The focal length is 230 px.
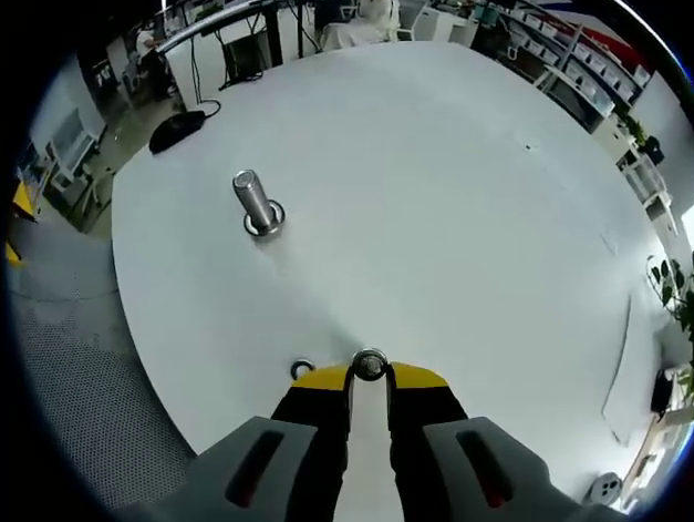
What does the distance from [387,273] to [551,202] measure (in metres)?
0.275

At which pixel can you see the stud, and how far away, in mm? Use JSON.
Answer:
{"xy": [257, 204], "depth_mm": 156}

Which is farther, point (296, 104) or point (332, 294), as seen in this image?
point (296, 104)

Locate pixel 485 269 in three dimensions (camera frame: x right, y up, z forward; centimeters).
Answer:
(12.6, -0.8, 18.7)

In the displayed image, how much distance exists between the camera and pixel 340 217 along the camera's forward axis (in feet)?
0.671

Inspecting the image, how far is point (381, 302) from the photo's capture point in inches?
6.95

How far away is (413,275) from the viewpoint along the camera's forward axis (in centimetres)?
18.5

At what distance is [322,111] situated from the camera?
0.894ft

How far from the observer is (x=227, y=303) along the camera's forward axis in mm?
174

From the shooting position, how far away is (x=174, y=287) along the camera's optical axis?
17.8cm

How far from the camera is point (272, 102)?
0.944 feet

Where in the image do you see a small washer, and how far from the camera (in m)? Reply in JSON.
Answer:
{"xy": [370, 365], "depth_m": 0.116}

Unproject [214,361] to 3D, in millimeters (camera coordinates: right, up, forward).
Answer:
(-109, -82, 155)

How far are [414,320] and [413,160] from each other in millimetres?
173

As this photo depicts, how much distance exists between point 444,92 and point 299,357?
46.2 centimetres

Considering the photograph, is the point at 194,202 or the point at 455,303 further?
the point at 194,202

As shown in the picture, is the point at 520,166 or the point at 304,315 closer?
the point at 304,315

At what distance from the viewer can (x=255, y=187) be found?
14.3 cm

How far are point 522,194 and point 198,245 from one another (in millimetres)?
376
